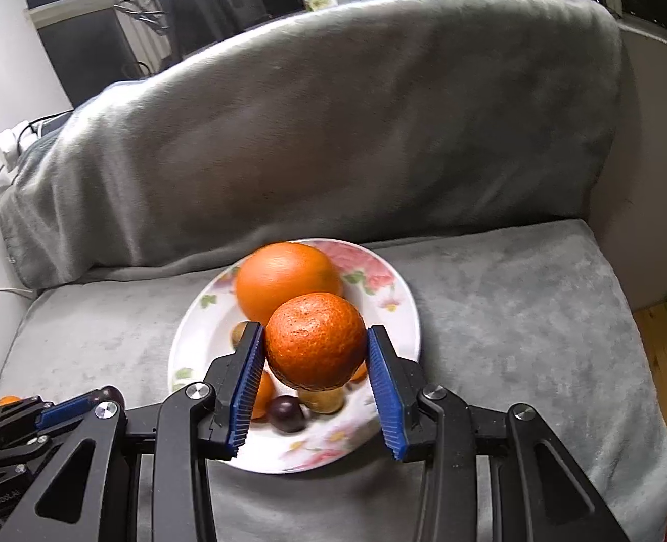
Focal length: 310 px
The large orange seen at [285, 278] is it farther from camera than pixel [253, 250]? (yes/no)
No

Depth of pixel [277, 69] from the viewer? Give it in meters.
0.170 meters

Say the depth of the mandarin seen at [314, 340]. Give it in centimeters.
10.5 centimeters

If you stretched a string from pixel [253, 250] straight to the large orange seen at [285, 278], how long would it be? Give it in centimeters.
12.5 centimeters

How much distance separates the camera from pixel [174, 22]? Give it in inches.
8.2 inches

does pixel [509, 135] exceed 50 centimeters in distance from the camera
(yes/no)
No

